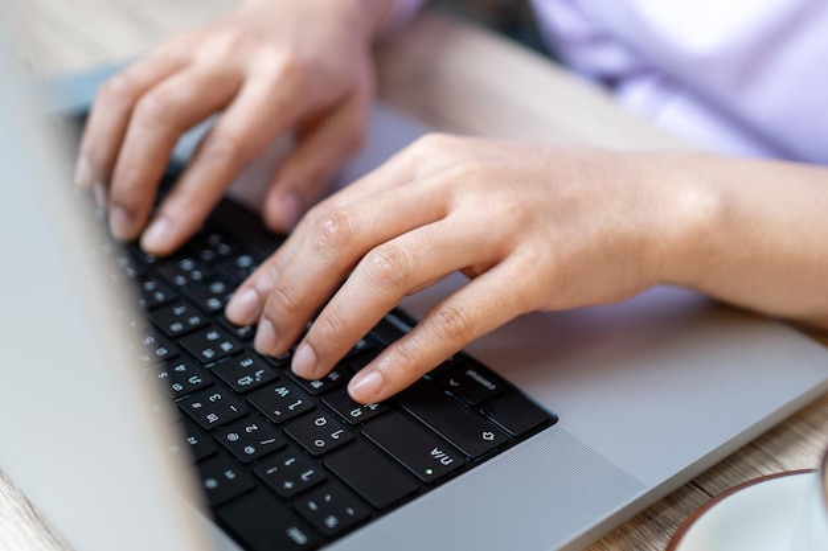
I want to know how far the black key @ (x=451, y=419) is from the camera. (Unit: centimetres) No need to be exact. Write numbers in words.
Forty-four centimetres
